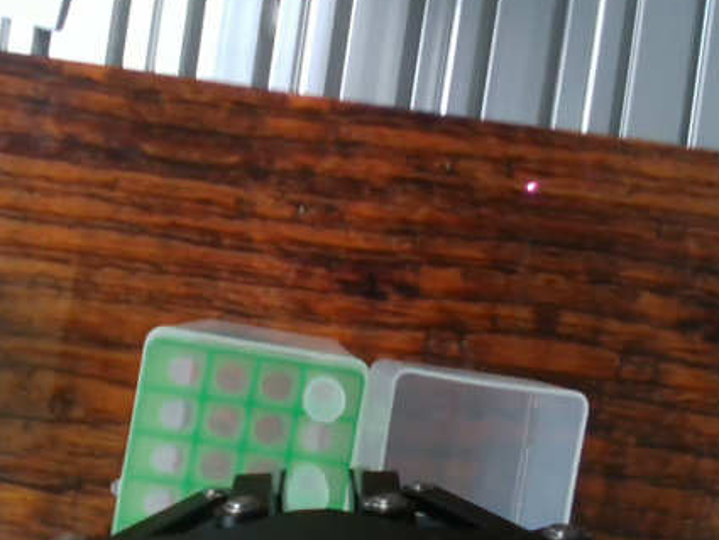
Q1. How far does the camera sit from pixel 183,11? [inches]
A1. Around 16.6 inches

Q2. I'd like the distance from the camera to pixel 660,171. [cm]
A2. Around 44.0 centimetres

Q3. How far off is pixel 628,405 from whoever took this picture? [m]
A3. Around 0.436 metres

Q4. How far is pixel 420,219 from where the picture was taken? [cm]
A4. Around 42.9 centimetres

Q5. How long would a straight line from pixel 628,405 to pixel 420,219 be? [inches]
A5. Around 6.2 inches

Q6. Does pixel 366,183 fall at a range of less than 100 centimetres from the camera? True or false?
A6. True

